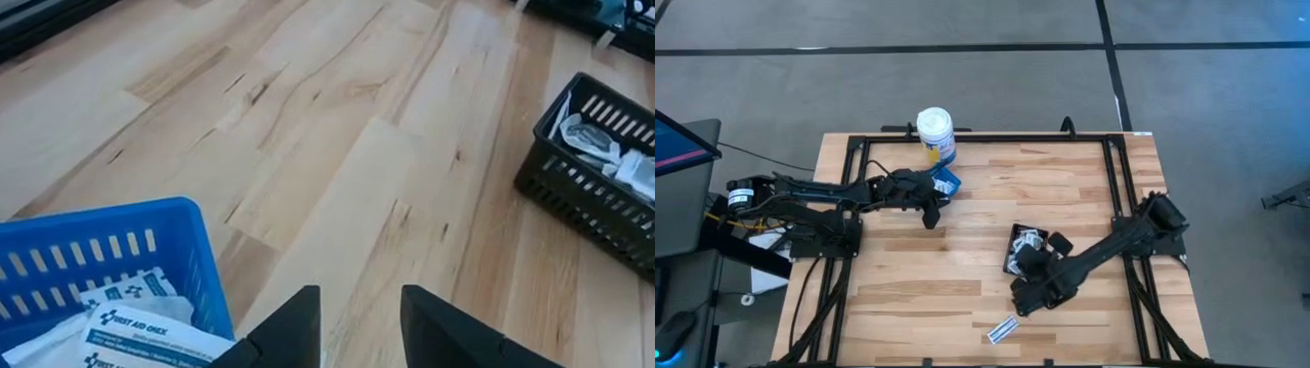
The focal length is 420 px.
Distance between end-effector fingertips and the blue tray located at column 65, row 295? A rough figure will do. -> roughly 150 mm
